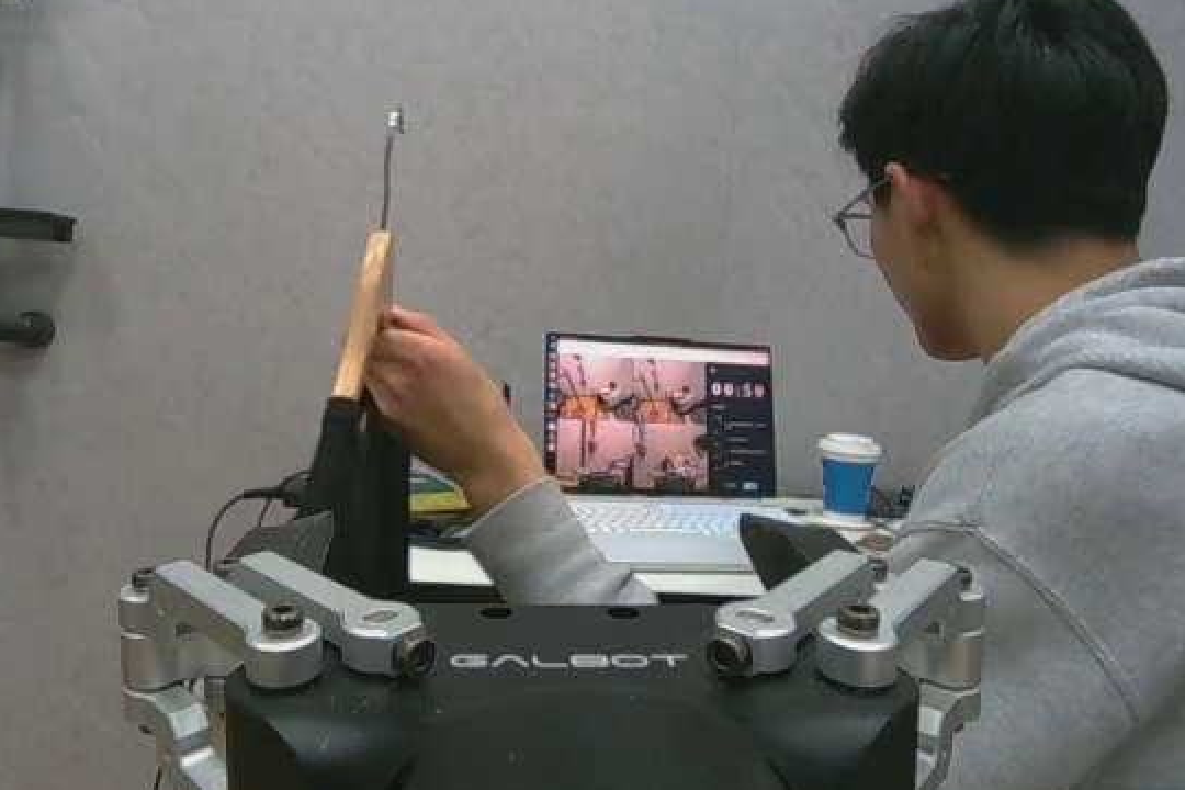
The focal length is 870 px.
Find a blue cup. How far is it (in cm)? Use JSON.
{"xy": [850, 457], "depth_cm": 125.8}
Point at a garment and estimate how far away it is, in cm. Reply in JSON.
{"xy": [1069, 492], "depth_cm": 41.4}
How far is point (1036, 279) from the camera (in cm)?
57.0
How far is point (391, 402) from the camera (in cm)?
56.7
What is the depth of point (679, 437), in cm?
123.6
